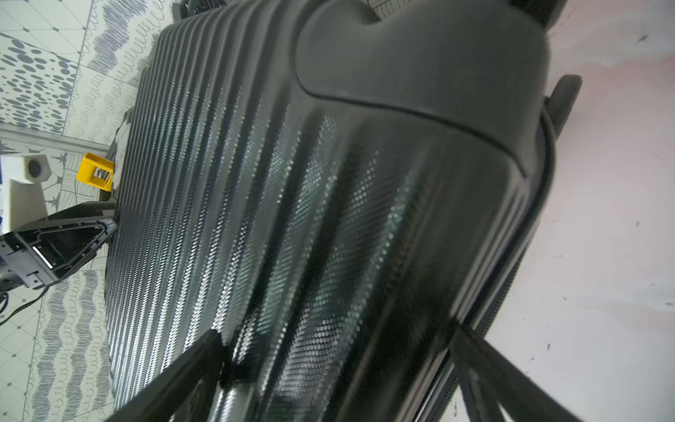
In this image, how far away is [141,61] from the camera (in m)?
0.448

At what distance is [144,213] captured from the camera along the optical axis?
0.201 m

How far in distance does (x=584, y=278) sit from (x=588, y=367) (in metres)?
0.062

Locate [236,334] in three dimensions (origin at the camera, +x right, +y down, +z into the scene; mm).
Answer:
(-42, 50, 101)

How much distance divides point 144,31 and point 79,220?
30.9 centimetres

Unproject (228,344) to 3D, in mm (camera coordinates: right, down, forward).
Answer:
(-47, 56, 105)

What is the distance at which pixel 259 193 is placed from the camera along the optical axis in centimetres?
10.1

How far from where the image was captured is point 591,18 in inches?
7.75

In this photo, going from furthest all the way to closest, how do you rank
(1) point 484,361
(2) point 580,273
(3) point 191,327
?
(2) point 580,273 > (3) point 191,327 > (1) point 484,361

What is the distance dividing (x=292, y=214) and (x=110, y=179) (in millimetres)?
727

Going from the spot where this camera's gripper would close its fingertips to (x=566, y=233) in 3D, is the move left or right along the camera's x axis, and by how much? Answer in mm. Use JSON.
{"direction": "right", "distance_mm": 191}

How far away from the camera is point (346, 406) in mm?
80

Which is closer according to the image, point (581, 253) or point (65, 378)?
point (581, 253)

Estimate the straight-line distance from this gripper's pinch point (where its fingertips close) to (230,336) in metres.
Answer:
0.047

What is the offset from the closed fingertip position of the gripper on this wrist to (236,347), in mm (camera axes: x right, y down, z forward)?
(-42, 4, 5)

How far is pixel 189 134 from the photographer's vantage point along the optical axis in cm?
15.1

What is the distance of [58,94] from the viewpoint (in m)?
0.530

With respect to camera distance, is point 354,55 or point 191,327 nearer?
point 354,55

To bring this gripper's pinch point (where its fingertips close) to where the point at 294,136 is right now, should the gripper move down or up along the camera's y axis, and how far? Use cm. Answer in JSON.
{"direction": "up", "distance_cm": 7.6}

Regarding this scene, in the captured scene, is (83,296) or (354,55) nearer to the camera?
(354,55)

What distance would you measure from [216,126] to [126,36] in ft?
1.502

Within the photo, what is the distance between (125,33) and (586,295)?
0.675 meters

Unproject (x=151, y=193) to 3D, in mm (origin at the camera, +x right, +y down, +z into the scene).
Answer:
(-148, -12, 192)

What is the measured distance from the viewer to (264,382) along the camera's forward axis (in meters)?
0.090

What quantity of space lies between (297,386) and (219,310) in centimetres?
5.2

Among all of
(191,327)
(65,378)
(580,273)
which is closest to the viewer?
(191,327)

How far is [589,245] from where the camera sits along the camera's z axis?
18.6 cm
